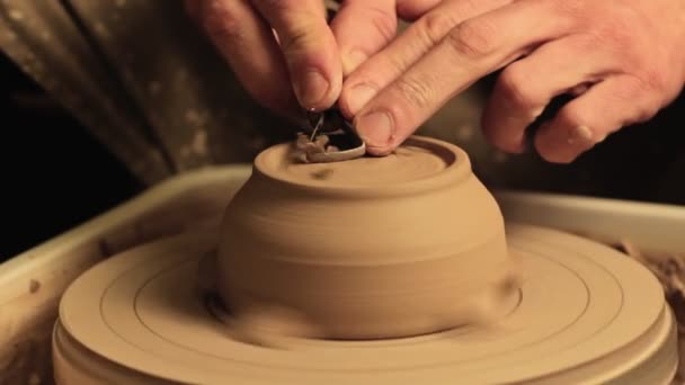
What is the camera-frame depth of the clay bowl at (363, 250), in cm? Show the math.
Edge pixels: (217, 241), (506, 241)
Physical size parallel to the image plane ≈ 12.1 cm
Size in pixels = 506 - 217 = 289 px
Focal length ≈ 1660 px
Distance = focal length × physical size / size in pixels = 1660 × 12.1 / 289 = 69.5 cm
